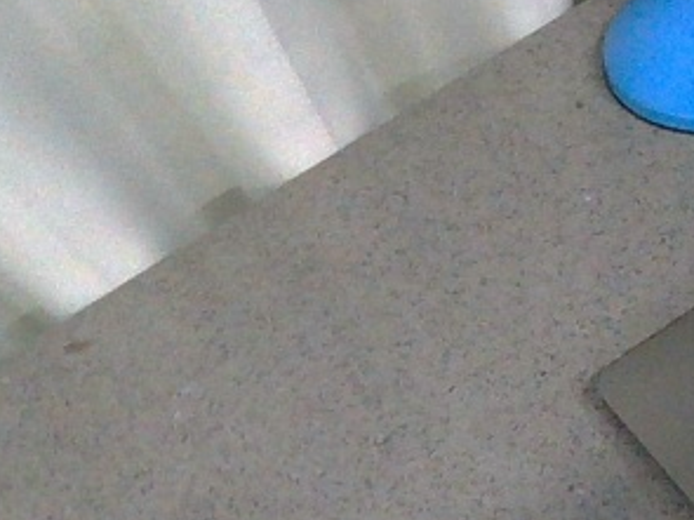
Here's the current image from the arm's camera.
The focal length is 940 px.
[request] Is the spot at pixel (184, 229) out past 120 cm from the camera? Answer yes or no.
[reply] no
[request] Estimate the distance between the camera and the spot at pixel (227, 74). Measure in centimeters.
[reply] around 51.4 cm
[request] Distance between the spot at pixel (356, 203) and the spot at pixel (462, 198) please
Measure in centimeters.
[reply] around 6.1 cm
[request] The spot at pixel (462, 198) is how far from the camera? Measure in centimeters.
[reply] around 50.1 cm
